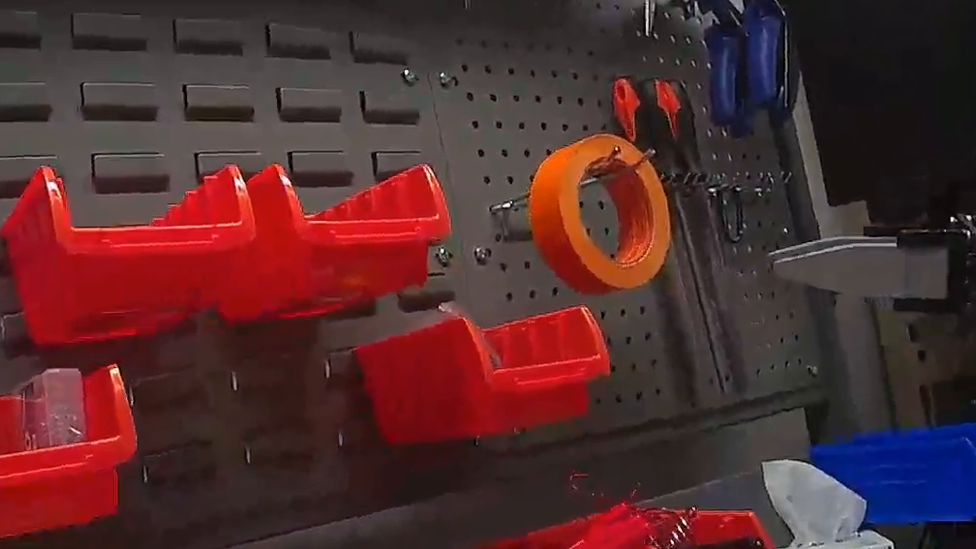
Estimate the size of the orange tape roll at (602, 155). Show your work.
True span ≈ 11.7 cm
Edge pixels: (588, 137), (610, 291)
Span in pixels = √((610 - 588)² + (291 - 137)²) = 156 px
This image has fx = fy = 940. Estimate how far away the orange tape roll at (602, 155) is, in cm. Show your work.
Depth = focal length · true span / span in pixels = 940 · 11.7 / 156 = 70.5 cm
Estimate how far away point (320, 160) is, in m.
0.710
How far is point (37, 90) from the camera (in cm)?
59.7
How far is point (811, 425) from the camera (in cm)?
104.3
